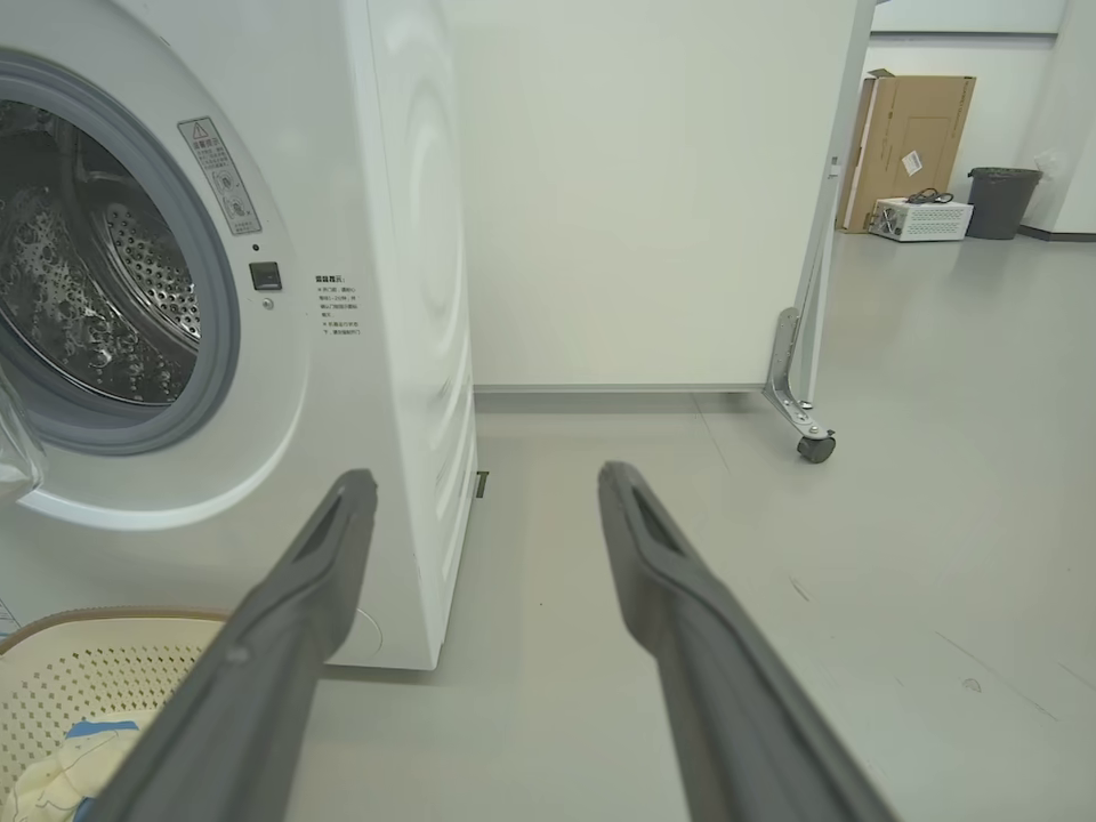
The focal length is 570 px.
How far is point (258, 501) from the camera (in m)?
0.525
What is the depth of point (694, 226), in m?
1.001
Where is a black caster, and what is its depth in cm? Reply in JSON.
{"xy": [813, 449], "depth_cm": 99.2}
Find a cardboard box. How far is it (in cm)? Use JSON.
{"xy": [915, 106], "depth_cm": 242.9}
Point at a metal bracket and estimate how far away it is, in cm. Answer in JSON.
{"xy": [792, 407], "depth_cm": 106.5}
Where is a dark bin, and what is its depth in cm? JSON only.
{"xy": [1000, 192], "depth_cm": 245.9}
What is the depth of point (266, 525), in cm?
53.9
